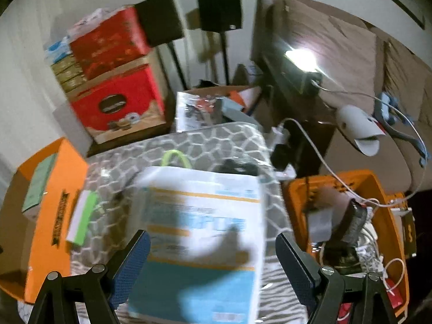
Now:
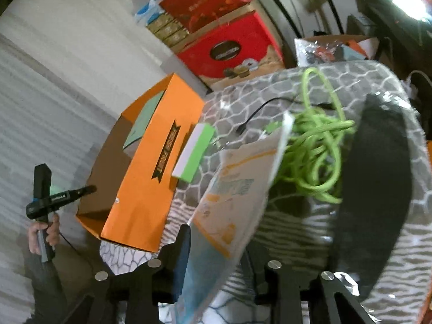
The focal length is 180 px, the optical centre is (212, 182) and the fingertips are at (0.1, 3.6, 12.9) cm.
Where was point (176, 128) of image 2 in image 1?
[65, 196]
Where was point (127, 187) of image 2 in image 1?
[35, 255]
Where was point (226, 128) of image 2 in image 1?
[106, 194]
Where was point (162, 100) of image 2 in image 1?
[52, 168]
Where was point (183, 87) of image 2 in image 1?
[71, 152]
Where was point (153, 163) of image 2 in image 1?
[51, 231]
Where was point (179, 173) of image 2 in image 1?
[72, 238]
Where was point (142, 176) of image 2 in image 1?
[45, 244]
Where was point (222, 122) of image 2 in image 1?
[103, 188]
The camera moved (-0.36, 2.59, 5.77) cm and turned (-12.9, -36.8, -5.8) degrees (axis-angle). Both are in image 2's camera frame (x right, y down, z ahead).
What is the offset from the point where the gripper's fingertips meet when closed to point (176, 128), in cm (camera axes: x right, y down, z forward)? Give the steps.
In image 1: (65, 196)
Lens distortion: too large to triangulate
Depth ~ 27.0 cm
Right of the camera ~ -5.7 cm
Down from the camera ~ -8.5 cm
From the fingertips = (right, down, depth) - fingertips = (-5.7, -8.5, 27.0) - (0.1, 3.6, 12.9) = (-5.8, -12.1, 14.1) cm
If I closed now, would that point be between the fingertips? no
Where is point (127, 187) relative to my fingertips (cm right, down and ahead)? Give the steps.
In image 1: (35, 255)
Lens distortion: too large to triangulate
Depth ~ 20.0 cm
Right of the camera ~ -10.3 cm
Down from the camera ~ 0.6 cm
From the fingertips = (right, down, depth) - fingertips = (-10.3, 0.6, 20.0) - (0.1, 3.6, 12.9) = (-10.4, -3.0, 7.1) cm
If I closed now, would that point be between the fingertips? no
